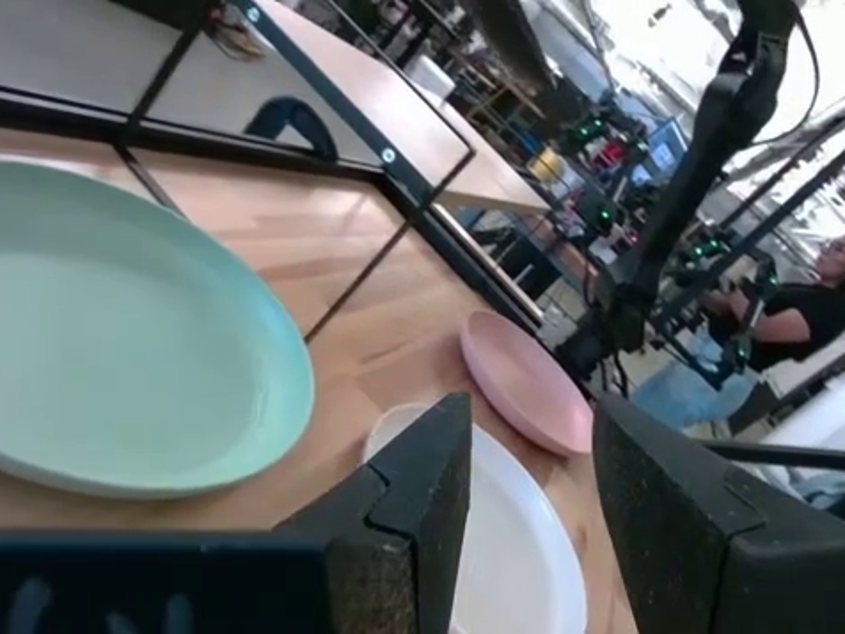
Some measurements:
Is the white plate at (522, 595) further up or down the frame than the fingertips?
Down.
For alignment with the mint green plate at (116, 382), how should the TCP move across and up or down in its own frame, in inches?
Left: 7.5 inches and down: 2.6 inches.
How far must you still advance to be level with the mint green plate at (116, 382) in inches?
5.9 inches.
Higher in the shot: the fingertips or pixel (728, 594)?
The fingertips.
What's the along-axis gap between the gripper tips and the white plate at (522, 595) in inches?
7.7 inches.
